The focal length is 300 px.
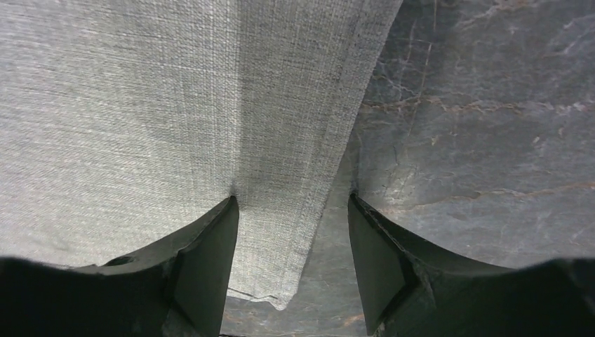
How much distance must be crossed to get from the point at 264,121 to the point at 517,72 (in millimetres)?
90

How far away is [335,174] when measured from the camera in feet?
0.451

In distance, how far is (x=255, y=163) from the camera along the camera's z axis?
0.135 meters

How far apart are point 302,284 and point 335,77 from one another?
156 mm

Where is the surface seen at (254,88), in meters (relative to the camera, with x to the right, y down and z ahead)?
(-0.015, -0.029, 0.110)

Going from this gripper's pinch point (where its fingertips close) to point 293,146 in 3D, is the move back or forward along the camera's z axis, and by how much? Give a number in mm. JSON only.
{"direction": "back", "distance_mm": 23}

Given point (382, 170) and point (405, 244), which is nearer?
point (405, 244)

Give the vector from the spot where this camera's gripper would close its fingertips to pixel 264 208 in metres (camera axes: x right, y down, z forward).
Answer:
(-0.015, 0.003, 0.007)

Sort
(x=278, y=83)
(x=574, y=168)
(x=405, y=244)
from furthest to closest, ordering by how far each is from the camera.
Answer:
(x=574, y=168), (x=278, y=83), (x=405, y=244)

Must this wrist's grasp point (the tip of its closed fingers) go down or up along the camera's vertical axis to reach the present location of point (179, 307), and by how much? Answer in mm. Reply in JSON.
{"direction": "down", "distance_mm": 17}

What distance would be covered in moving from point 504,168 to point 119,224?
0.646 feet

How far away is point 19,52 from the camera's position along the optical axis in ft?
0.342

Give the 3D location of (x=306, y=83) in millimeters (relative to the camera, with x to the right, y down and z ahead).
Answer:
(4, -31, 107)

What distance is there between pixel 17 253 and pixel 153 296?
0.209 meters

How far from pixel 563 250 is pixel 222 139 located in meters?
0.197

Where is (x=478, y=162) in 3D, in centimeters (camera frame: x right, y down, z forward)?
(7.9, -0.3, 12.9)

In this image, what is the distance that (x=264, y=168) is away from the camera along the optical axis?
0.137m

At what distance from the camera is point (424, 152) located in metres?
0.127

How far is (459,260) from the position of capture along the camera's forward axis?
74 mm

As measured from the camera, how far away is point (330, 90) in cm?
10.9

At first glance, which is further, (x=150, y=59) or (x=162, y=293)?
(x=150, y=59)

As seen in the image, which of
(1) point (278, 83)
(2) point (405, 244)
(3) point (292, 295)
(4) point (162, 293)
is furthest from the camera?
(3) point (292, 295)

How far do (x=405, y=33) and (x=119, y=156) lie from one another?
0.415ft

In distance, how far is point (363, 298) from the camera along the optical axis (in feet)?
0.388

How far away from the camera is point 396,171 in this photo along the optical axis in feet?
0.443

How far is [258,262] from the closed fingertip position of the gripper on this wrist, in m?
0.063

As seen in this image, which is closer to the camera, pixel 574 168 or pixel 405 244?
pixel 405 244
